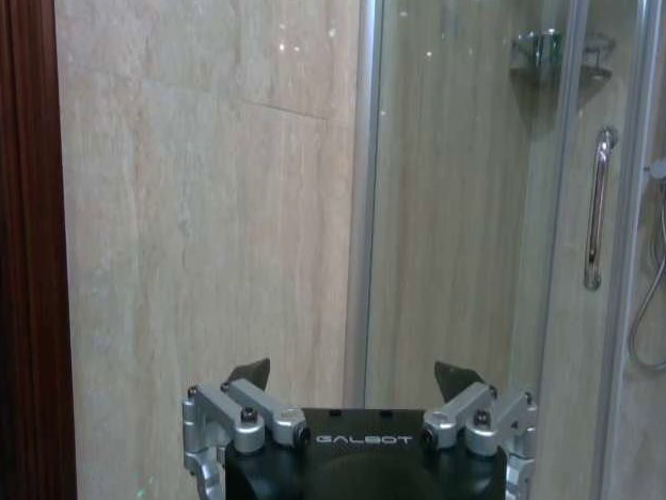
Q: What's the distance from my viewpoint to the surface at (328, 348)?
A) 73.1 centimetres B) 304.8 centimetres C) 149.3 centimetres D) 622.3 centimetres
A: A
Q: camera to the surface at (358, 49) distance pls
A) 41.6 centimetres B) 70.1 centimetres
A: B
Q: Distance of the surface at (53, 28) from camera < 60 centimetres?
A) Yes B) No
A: A
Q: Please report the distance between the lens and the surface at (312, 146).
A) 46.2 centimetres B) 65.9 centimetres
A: B
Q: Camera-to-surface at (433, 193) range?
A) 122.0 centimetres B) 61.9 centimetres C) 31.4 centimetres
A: B
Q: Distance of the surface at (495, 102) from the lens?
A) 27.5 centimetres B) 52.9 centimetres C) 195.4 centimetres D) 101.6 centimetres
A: B
